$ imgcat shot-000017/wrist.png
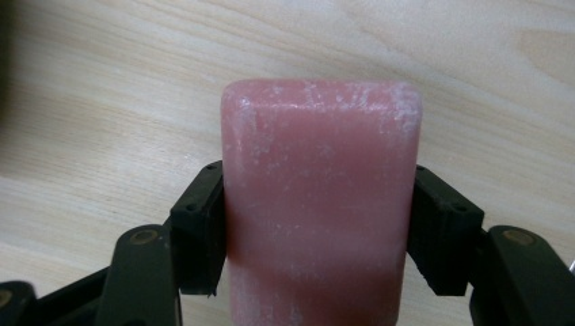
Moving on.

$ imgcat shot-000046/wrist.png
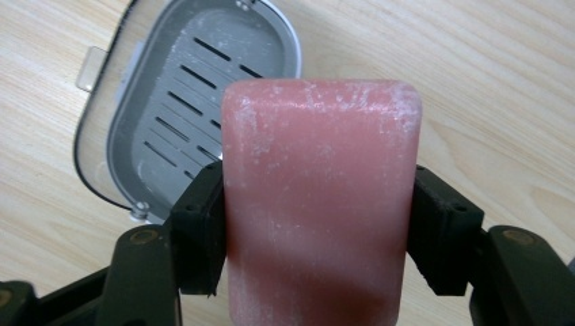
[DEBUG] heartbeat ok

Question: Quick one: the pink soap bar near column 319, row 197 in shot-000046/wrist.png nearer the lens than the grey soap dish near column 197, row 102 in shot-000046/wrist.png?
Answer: yes

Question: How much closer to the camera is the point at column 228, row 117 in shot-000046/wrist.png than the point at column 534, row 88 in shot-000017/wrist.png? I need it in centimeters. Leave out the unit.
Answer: 4

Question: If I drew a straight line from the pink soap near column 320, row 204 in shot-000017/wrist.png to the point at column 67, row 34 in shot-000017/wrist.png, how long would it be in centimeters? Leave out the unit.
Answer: 12

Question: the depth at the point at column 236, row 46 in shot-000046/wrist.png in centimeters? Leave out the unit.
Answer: 16

